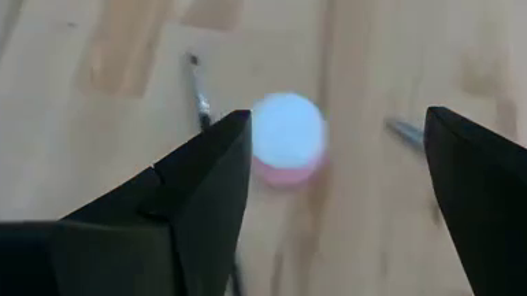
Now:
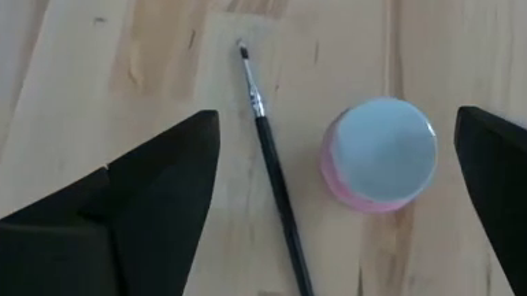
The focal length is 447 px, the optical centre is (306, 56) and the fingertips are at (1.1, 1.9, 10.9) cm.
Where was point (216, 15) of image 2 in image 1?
[172, 27]
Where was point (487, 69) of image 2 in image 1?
[399, 84]
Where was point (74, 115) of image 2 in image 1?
[40, 109]
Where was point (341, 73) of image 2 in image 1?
[275, 82]
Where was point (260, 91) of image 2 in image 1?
[206, 93]
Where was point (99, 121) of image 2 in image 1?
[62, 114]
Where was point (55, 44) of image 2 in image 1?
[27, 44]
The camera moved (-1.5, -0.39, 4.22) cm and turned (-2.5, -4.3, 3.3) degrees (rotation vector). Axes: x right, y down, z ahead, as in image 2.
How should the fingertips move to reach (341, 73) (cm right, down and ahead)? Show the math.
Same point in image 1: (275, 82)
Lens distortion: small
Without the rotation = (275, 82) rotated by (2.5, 4.3, -3.3) degrees = (310, 63)
Disparity in x = 310 - 341 = -31 px
Pixels from centre = 310 - 306 = 4 px
Depth = (focal length * move right - pixels from centre * move ahead) / disparity = (447 * (-1.5) - 4 * 4.22) / (-31) = (-670.5 - 16.88) / (-31) = -687.38 / (-31) = 22.2 cm
Right of the camera = (x - centre x) * depth / focal length = (341 - 306) * 22.2 / 447 = 1.7 cm
Down from the camera = (y - centre y) * depth / focal length = (73 - 56) * 22.2 / 447 = 0.8 cm
From the fingertips = (right, down, depth) - fingertips = (1.7, 0.8, 22.2) - (1.1, 1.9, 10.9) = (0.6, -1.1, 11.3) cm
Is that point where the fingertips would close? no
